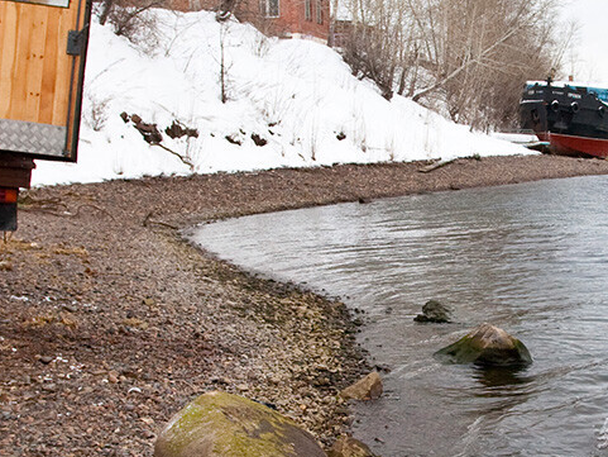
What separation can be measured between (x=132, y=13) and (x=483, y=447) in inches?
1138

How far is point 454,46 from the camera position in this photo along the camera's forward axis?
49.2 metres

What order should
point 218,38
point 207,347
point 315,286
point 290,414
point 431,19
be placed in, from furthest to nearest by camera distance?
point 431,19
point 218,38
point 315,286
point 207,347
point 290,414

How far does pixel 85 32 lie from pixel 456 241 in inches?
462

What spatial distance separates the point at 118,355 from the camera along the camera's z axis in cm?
796

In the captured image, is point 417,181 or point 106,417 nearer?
point 106,417

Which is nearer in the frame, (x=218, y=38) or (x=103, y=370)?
(x=103, y=370)

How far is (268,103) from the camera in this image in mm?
32745

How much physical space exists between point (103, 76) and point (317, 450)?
23774mm

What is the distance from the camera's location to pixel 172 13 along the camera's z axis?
3820cm

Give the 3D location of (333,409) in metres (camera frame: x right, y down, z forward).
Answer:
(0.19, 1.33, 7.69)

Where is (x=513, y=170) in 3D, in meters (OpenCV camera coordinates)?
(7.63, -2.24, 38.48)

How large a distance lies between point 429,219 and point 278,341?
12642 mm

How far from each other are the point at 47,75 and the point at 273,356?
10.5 feet

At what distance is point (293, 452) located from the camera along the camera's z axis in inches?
215

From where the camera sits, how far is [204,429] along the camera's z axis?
538cm

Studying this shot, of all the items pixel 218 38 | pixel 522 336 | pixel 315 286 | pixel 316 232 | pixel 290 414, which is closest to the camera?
pixel 290 414

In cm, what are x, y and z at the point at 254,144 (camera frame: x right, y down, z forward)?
(-147, -247, 2941)

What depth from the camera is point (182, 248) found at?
1561cm

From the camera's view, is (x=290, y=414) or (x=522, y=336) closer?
(x=290, y=414)

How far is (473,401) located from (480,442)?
1039 millimetres

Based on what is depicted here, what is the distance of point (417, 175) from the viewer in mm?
32462

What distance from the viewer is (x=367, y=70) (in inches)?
1853
